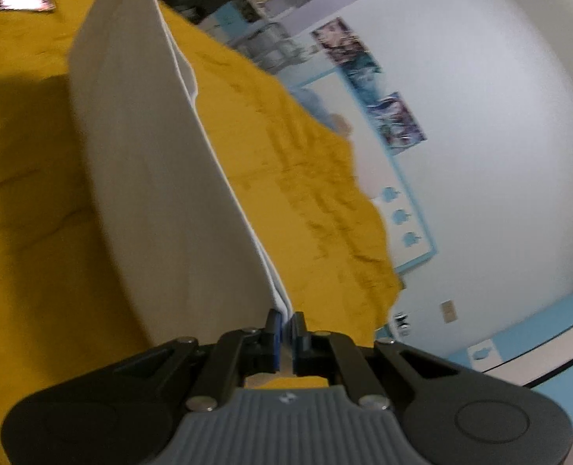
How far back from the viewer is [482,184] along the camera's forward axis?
1743mm

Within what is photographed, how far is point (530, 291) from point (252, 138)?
2209 millimetres

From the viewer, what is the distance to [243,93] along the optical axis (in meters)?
1.220

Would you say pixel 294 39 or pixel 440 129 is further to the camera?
pixel 294 39

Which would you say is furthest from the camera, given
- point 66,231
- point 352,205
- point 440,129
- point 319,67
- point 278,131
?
point 319,67

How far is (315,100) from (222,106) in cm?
96.5

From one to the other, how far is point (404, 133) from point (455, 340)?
1615 mm

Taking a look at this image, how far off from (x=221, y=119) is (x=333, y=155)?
90.3cm

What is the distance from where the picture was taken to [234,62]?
1183mm

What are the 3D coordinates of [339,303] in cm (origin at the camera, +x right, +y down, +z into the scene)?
(18.9, 25.1, 101.3)

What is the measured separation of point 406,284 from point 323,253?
1207 mm

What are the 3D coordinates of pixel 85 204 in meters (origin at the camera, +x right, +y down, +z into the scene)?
(-0.267, -0.041, 0.324)

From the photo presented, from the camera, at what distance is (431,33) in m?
1.714

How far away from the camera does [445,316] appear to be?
1.921 m

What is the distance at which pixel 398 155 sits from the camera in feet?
6.466

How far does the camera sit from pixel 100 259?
0.317 metres

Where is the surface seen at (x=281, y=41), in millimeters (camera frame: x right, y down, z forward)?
(-37, -1374, 1788)

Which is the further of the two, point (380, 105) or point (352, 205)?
point (380, 105)

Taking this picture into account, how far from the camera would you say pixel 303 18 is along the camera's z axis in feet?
6.478

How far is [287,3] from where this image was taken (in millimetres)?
1958

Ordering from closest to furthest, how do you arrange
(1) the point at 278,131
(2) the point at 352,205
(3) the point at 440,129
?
(1) the point at 278,131, (2) the point at 352,205, (3) the point at 440,129

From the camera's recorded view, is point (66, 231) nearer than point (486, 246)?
Yes

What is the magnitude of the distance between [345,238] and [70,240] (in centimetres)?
129.4
